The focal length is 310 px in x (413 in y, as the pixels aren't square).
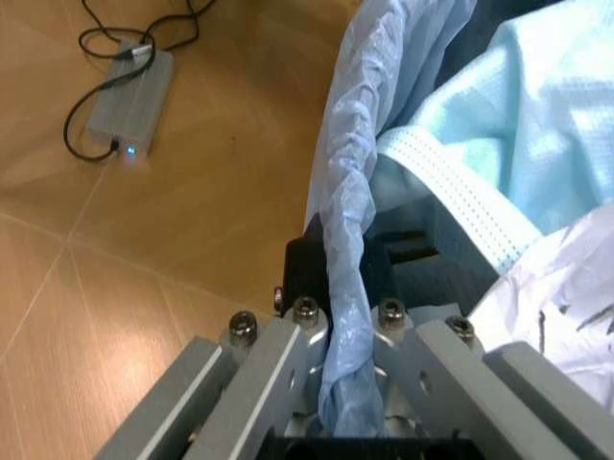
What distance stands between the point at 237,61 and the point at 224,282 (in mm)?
565

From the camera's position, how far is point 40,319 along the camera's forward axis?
24.65 inches

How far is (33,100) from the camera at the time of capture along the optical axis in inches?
30.72

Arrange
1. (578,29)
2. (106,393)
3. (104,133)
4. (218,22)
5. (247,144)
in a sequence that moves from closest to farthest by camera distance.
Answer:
(578,29)
(106,393)
(104,133)
(247,144)
(218,22)

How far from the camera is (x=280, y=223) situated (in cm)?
84.6

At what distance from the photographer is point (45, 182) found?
2.359ft

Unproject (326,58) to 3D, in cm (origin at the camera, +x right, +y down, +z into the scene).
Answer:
(7.7, -47.0, 112.4)

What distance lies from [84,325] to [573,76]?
31.17 inches

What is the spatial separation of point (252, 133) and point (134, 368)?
0.549 m

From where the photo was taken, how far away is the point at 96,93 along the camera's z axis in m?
0.818

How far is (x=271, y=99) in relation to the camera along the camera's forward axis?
0.989m

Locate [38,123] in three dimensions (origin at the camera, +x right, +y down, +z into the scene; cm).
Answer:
(-65.2, -20.3, 76.4)

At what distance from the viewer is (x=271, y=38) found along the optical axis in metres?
1.088

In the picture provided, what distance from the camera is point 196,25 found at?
1015mm

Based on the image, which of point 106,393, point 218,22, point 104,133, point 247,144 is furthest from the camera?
point 218,22

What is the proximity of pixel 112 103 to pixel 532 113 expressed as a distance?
2.907 feet

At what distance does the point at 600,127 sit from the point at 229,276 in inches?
27.08

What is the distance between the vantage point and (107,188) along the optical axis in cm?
75.2

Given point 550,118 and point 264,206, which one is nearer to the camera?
point 550,118

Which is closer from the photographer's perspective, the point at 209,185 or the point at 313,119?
the point at 209,185

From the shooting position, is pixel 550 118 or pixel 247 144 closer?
pixel 550 118

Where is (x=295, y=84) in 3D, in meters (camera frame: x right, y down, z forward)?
(-0.034, -0.370, 1.038)

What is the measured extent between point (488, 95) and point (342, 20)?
117.6 cm
